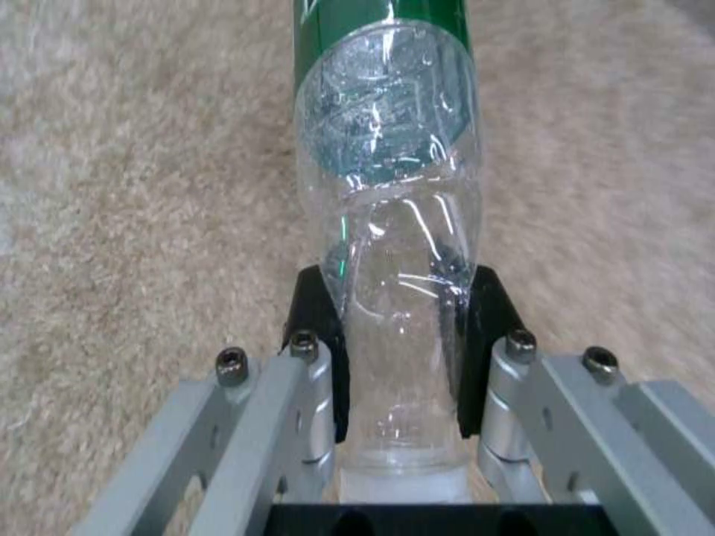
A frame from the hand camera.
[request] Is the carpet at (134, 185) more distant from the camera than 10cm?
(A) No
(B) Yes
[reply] (B) Yes
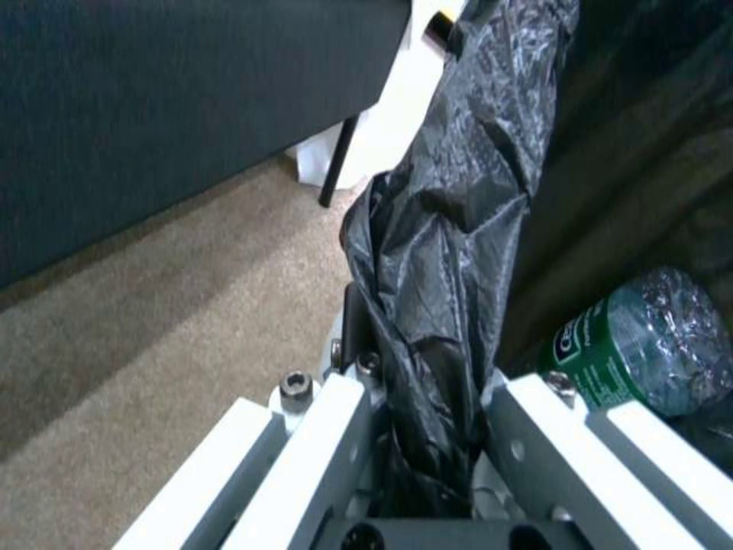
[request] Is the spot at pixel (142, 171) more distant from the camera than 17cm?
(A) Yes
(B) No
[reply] (A) Yes
